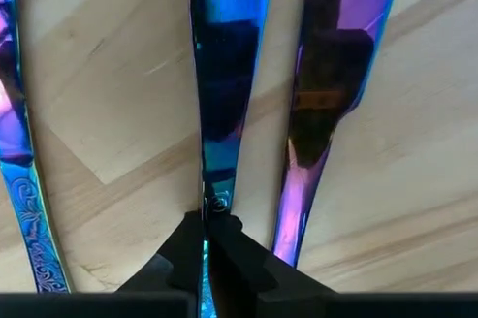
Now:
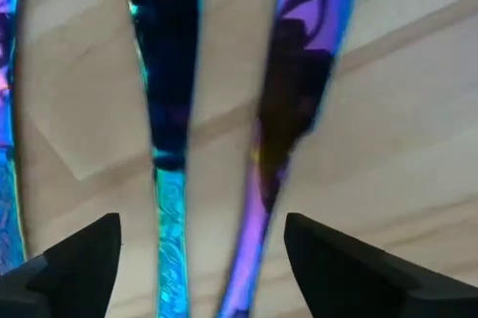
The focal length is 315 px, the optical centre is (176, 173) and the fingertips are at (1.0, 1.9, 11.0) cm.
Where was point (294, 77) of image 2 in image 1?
[330, 56]
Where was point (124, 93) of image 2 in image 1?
[144, 87]
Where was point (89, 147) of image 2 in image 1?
[112, 148]
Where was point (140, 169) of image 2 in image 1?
[170, 165]
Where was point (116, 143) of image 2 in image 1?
[140, 141]
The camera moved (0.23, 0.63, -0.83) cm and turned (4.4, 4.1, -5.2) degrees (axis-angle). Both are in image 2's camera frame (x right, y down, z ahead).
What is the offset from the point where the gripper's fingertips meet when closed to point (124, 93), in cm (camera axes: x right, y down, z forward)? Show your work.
In image 1: (144, 87)
Lens distortion: small
Without the rotation = (144, 87) rotated by (-4.4, -4.1, 5.2) degrees = (129, 108)
Disparity in y = 108 - 93 = 15 px
Pixels from centre = 108 - 173 = -65 px
Depth = (focal length · move down - pixels from centre · move ahead) / disparity = (315 · 0.63 - (-65) · (-0.83)) / 15 = (198.45 - 53.95) / 15 = 144.5 / 15 = 9.6 cm
Right of the camera = (x - centre x) · depth / focal length = (124 - 176) · 9.6 / 315 = -1.6 cm
Down from the camera = (y - centre y) · depth / focal length = (93 - 173) · 9.6 / 315 = -2.4 cm
Offset = (right, down, depth) - fingertips = (-1.6, -2.4, 9.6) - (1.0, 1.9, 11.0) = (-2.6, -4.3, -1.4) cm
Is that point where the fingertips would close? no
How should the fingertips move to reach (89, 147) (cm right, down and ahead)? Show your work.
In image 1: (112, 148)
Lens distortion: small
Without the rotation = (112, 148) rotated by (-4.4, -4.1, 5.2) degrees = (90, 165)
Disparity in y = 165 - 147 = 18 px
Pixels from centre = 165 - 173 = -8 px
Depth = (focal length · move down - pixels from centre · move ahead) / disparity = (315 · 0.63 - (-8) · (-0.83)) / 18 = (198.45 - 6.64) / 18 = 191.81 / 18 = 10.7 cm
Right of the camera = (x - centre x) · depth / focal length = (89 - 176) · 10.7 / 315 = -3.0 cm
Down from the camera = (y - centre y) · depth / focal length = (147 - 173) · 10.7 / 315 = -0.9 cm
Offset = (right, down, depth) - fingertips = (-3.0, -0.9, 10.7) - (1.0, 1.9, 11.0) = (-4.0, -2.8, -0.3) cm
Is that point where the fingertips would close? no
